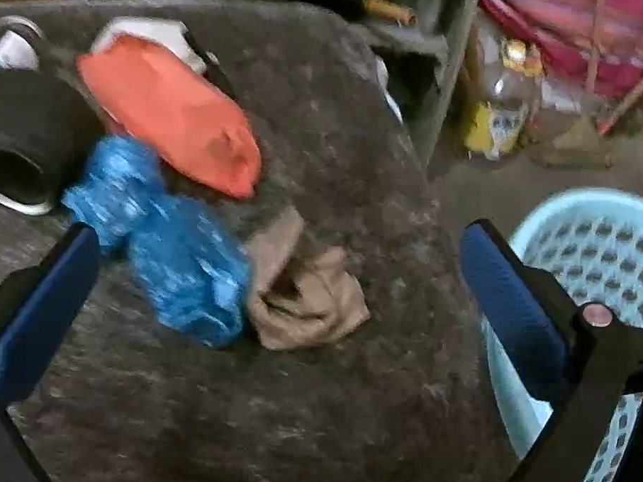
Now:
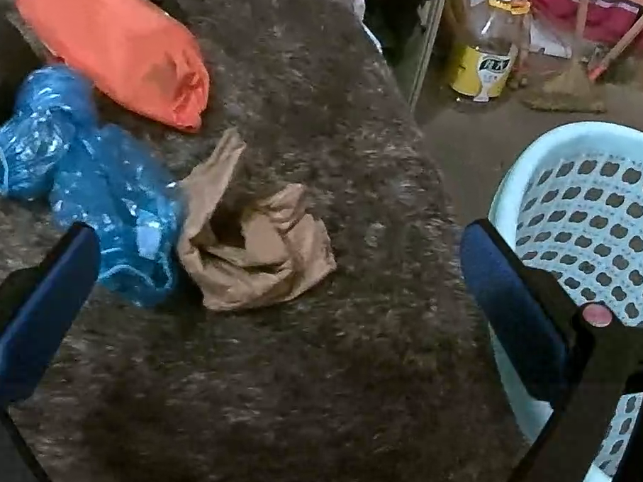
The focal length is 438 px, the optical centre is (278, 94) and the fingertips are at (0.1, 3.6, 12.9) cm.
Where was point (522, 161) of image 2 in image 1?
[525, 224]
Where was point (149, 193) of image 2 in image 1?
[225, 257]
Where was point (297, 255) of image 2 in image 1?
[339, 306]
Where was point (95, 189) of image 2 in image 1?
[174, 251]
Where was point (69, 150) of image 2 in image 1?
[147, 216]
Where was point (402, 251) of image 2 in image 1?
[420, 302]
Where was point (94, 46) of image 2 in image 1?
[154, 116]
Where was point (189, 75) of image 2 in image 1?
[242, 149]
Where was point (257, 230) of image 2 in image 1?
[310, 286]
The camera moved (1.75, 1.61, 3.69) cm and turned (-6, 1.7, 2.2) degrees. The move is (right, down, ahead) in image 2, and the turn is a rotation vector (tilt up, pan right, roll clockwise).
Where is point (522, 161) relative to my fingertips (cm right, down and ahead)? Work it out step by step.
Match in image 1: (525, 224)
Lens distortion: too large to triangulate
Estimated depth ~ 19.6 cm
Right of the camera ~ 12.4 cm
Down from the camera ~ 3.4 cm
From the fingertips = (right, down, depth) - fingertips = (12.4, 3.4, 19.6) - (0.1, 3.6, 12.9) = (12.3, -0.2, 6.7) cm
Between the fingers? no
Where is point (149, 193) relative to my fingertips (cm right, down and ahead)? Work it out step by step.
Match in image 1: (225, 257)
Lens distortion: small
Without the rotation = (225, 257) rotated by (6, -1.7, -2.2) degrees = (219, 209)
Parallax in x = 219 - 149 = 70 px
Pixels from centre = 219 - 278 = -59 px
Depth = (focal length * move right - pixels from centre * move ahead) / parallax = (438 * 1.75 - (-59) * 3.69) / 70 = (766.5 - (-217.71)) / 70 = 984.21 / 70 = 14.1 cm
Right of the camera ~ -4.4 cm
Down from the camera ~ 3.4 cm
From the fingertips = (right, down, depth) - fingertips = (-4.4, 3.4, 14.1) - (0.1, 3.6, 12.9) = (-4.5, -0.2, 1.2) cm
Between the fingers? maybe
